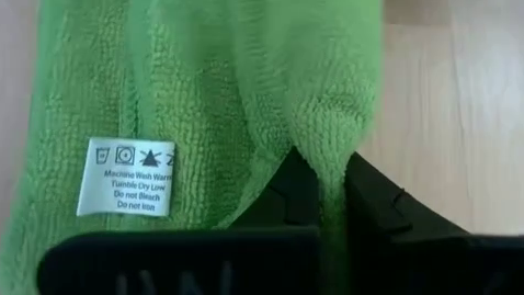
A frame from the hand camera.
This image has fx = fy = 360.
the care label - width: 2.6 centimeters
